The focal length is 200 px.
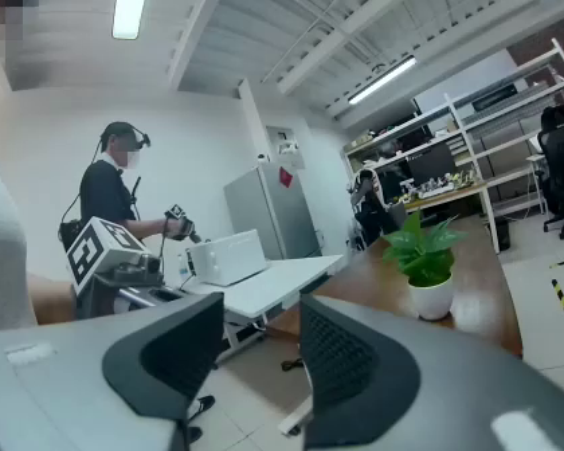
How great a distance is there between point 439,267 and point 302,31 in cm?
258.5

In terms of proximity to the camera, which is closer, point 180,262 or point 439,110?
point 180,262

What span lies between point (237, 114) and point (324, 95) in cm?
189.6

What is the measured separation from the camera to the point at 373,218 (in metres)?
2.344

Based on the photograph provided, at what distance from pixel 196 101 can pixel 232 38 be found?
80.7cm

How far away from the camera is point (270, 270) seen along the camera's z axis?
1.180m

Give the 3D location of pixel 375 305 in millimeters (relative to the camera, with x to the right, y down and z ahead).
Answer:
(262, 227, 544)

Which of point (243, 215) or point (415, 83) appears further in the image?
point (415, 83)

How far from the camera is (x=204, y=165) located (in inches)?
73.91

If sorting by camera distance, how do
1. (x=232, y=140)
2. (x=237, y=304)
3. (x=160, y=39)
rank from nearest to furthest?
(x=237, y=304) < (x=160, y=39) < (x=232, y=140)

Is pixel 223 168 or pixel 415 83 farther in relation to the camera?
pixel 415 83

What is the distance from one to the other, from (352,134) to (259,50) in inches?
117.34

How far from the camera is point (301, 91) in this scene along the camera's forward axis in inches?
113.82

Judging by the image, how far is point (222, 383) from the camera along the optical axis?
1.297 metres

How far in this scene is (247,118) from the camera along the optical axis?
2.334m

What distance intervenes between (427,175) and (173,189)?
3.063 m

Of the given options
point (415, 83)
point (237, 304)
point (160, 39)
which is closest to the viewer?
point (237, 304)

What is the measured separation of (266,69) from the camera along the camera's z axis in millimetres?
2174

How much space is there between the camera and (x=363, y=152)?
3529 mm

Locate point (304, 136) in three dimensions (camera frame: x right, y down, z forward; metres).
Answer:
(0.328, -1.246, 2.688)

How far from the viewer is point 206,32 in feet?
4.425

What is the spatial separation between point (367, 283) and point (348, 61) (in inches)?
124.38

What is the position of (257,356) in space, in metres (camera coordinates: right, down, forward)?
(-0.185, 1.089, 1.560)
